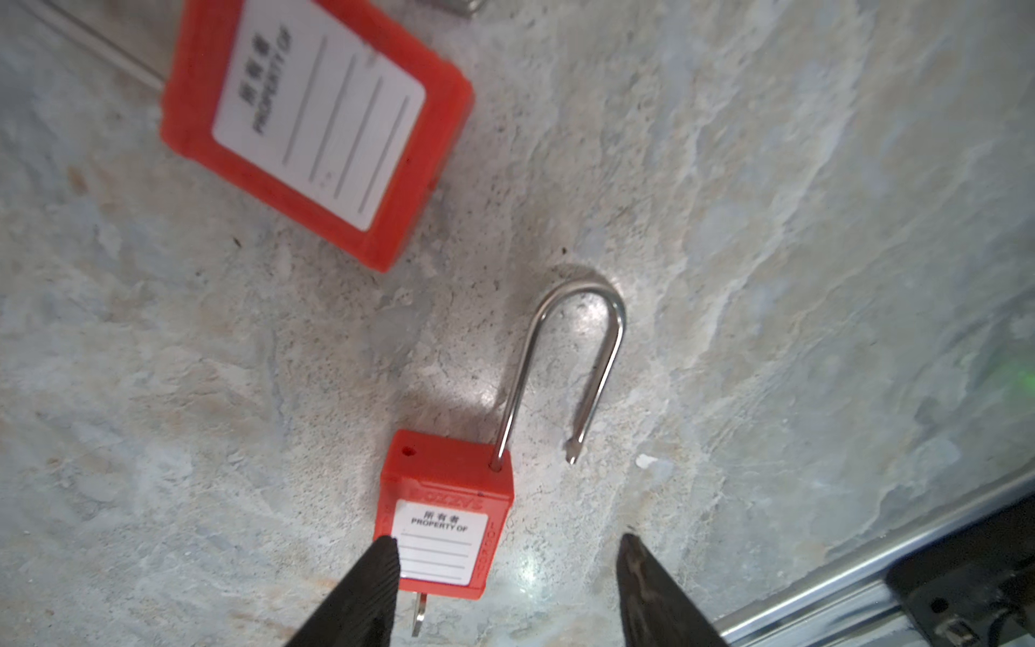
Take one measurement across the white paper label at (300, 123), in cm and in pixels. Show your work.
Real size ≈ 2.8 cm
Edges: (270, 174), (356, 34)
Size in pixels = √((356 - 270)² + (174 - 34)²) = 164 px
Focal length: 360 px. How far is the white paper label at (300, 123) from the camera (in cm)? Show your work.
Depth = focal length · real size / size in pixels = 360 · 2.8 / 164 = 6.1 cm
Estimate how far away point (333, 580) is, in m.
0.149
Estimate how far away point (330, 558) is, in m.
0.143
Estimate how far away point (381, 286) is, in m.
0.099
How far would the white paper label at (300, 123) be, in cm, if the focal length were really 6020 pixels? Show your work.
Depth = focal length · real size / size in pixels = 6020 · 2.8 / 164 = 102.8 cm
